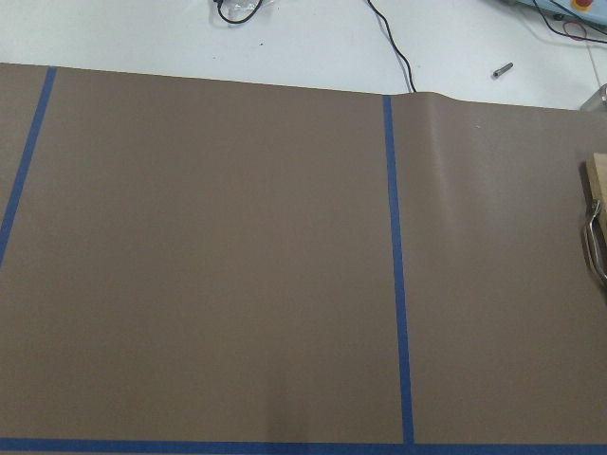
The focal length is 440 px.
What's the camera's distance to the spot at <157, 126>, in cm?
50.1cm

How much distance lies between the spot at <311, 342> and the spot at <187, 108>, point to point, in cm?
30.1cm

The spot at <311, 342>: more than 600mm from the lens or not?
no

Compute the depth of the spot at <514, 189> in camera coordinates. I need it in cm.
52.0cm

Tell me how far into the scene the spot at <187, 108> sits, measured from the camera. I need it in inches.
20.2in

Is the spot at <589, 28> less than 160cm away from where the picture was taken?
yes

